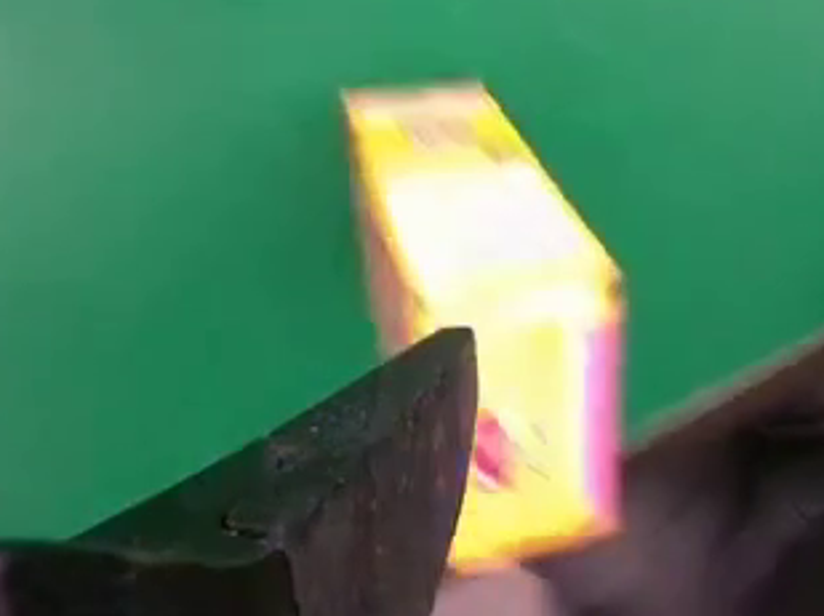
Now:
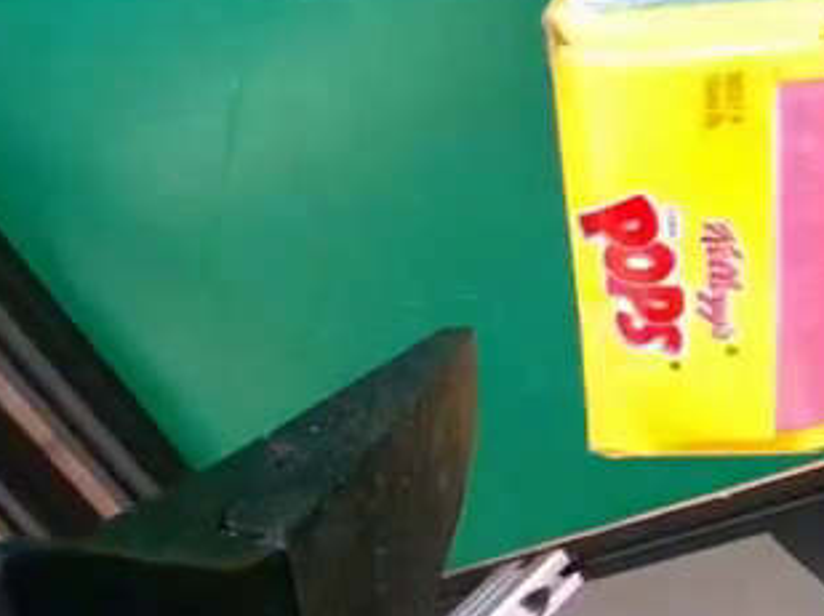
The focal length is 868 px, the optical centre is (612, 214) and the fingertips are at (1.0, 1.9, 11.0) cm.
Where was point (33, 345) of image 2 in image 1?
out of view
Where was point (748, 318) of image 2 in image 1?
[553, 459]
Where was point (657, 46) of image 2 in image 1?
[491, 311]
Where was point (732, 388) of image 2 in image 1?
[545, 503]
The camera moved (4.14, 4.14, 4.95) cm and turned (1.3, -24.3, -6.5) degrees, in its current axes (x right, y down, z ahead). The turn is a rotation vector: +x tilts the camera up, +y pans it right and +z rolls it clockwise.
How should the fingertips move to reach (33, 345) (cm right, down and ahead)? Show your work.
In image 1: out of view, so can't triangulate
Depth by eye ≈ 27.3 cm
Right of the camera ≈ -18.5 cm
Down from the camera ≈ 4.2 cm
From the fingertips = (right, down, depth) − fingertips = (-18.5, 4.2, 27.3) − (1.0, 1.9, 11.0) = (-19.5, 2.3, 16.3) cm
Would the fingertips close on that exact spot? no
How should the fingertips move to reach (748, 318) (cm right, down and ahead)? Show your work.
In image 1: (553, 459)
Lens distortion: small
With the camera's turn undone = (553, 459) rotated by (-1.3, 24.3, 6.5) degrees = (903, 509)
Shift in y = 509 − 318 = 191 px
Pixels from centre = 509 − 214 = 295 px
Depth = (focal length × move down − pixels from centre × move ahead) / shift = (868 × 4.14 − 295 × 4.95) / 191 = (3593.52 − 1460.25) / 191 = 2133.27 / 191 = 11.2 cm
Right of the camera = (x − centre x) × depth / focal length = (748 − 612) × 11.2 / 868 = 1.8 cm
Down from the camera = (y − centre y) × depth / focal length = (318 − 214) × 11.2 / 868 = 1.3 cm
From the fingertips = (right, down, depth) − fingertips = (1.8, 1.3, 11.2) − (1.0, 1.9, 11.0) = (0.8, -0.6, 0.2) cm
Would the fingertips close on that exact spot? yes
